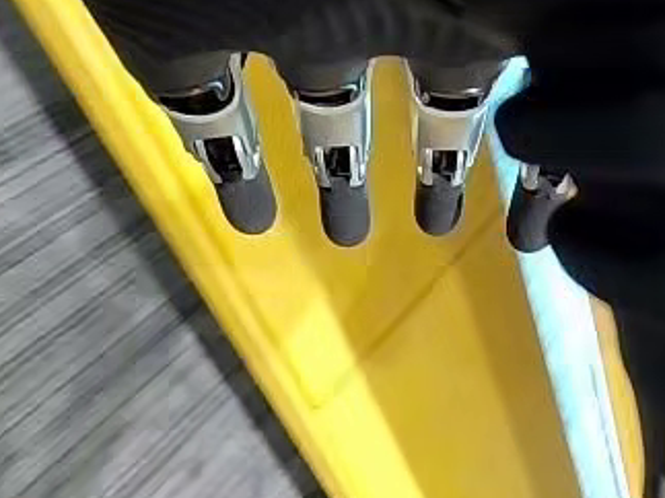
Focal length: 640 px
**Say the depth of pixel 264,194. (Unit: centimetres) No need to be exact. Format: JSON**
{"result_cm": 17}

**I want to know how far pixel 143,443 is from pixel 453,130. (Unit: centimetres) No need to be exact. Format: JSON**
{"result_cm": 63}

**Camera-wise, pixel 383,352 or pixel 437,221, which is closer? Format: JSON**
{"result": "pixel 437,221"}

**Tell which is farther away: pixel 365,424 or pixel 453,130. Format: JSON**
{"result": "pixel 365,424"}

**Of pixel 143,443 and pixel 497,429, which sits deeper in the scene? Format: JSON**
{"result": "pixel 497,429"}

**What is the true 3D distance from pixel 383,352 to pixel 365,424 in centimetres? No need to be exact. Format: JSON**
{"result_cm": 8}

